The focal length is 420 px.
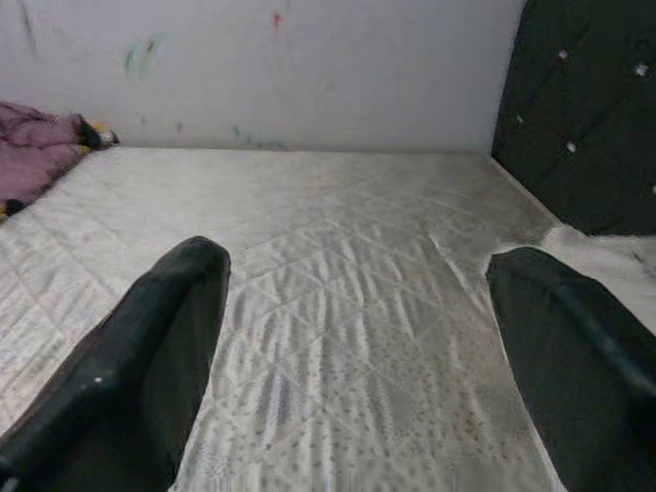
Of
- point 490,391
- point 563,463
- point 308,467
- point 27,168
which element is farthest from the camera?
point 27,168

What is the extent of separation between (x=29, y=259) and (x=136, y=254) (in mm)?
202

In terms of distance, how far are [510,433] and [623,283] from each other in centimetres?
23.5

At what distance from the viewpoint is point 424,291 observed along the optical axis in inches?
29.89

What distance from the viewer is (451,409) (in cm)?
54.7

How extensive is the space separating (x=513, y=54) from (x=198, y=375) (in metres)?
1.400

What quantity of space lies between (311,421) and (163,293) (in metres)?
0.501

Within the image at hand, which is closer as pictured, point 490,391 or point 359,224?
point 490,391

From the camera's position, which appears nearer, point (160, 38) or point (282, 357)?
point (282, 357)

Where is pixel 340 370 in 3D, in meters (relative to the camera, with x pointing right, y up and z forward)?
(0.020, -0.182, 0.594)

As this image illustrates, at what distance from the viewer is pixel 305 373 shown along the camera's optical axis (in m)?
0.588

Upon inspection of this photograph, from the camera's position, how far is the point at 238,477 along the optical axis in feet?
1.513

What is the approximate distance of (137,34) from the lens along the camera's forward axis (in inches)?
48.67

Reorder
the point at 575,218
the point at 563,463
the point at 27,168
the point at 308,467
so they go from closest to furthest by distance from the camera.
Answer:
the point at 563,463 → the point at 308,467 → the point at 575,218 → the point at 27,168

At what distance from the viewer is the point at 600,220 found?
85.7 centimetres

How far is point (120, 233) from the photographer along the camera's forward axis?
0.909 m

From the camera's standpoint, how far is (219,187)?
44.36 inches

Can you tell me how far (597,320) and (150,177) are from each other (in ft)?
4.084

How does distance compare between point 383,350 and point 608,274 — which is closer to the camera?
point 608,274

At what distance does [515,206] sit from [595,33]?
1.323 ft

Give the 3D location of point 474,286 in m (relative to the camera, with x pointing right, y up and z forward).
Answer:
(0.275, -0.081, 0.775)

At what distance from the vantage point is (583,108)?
91.2cm

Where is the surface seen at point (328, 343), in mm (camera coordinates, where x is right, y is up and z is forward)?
(3, -155, 639)
